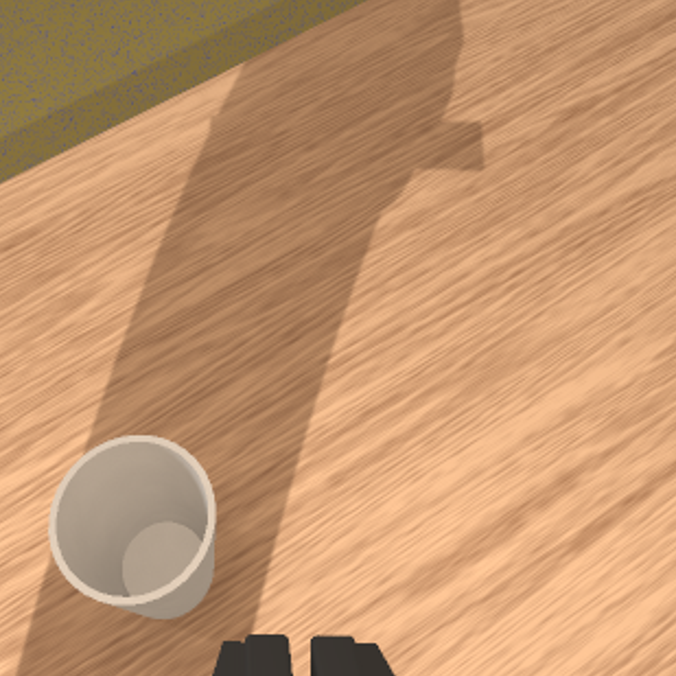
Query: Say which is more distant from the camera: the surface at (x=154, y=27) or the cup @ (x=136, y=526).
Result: The surface at (x=154, y=27).
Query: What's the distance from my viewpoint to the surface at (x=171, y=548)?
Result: Around 0.419 meters.
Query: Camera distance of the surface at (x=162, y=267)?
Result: Around 0.498 meters.
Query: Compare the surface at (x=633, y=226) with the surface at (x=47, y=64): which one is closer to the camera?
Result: The surface at (x=633, y=226).
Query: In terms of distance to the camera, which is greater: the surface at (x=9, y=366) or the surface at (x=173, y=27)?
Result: The surface at (x=173, y=27).
